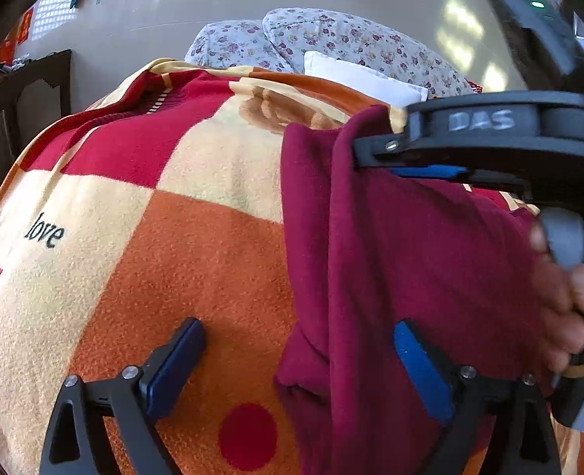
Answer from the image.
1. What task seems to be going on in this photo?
A piece of cloth seems to be being handled or folded on a bed with grippers.
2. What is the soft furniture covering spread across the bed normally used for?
It is normally used to cover a bed and keep it clean or warm.
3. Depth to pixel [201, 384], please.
Somewhere near 88 mm.
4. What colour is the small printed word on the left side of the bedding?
Dark blue or black
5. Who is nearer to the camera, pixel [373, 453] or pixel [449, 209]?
Pixel [373, 453] sits closer.
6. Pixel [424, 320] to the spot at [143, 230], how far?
Looks like 166 mm.
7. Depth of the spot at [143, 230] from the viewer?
The camera is 122 mm from the spot at [143, 230].
